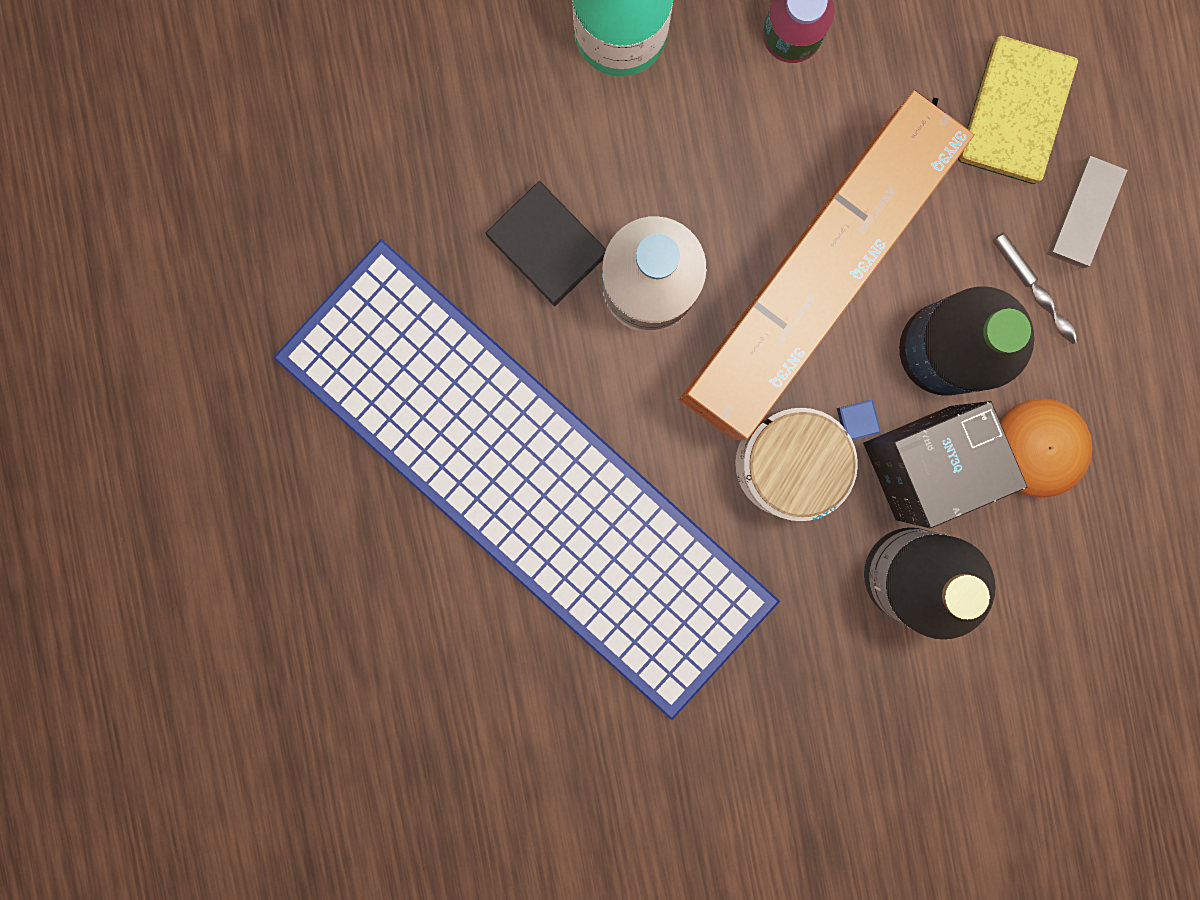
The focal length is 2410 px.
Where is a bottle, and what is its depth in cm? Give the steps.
Pixel: (652, 273)
Edge pixels: (602, 274), (705, 274)
Apparent size = 705 - 602 = 103 px
Physical size ~ 7.5 cm
Depth = focal length * physical size / apparent size = 2410 * 7.5 / 103 = 175.5 cm
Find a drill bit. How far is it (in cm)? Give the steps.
Pixel: (1031, 282)
Edge pixels: (997, 236), (1075, 342)
Apparent size = sqrt((1075 - 997)**2 + (342 - 236)**2) = 132 px
Physical size ~ 10.6 cm
Depth = focal length * physical size / apparent size = 2410 * 10.6 / 132 = 193.5 cm
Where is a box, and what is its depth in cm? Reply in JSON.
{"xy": [945, 464], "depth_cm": 174.5}
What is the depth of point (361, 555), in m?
1.952
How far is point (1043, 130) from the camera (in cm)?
192.2
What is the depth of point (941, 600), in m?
1.678
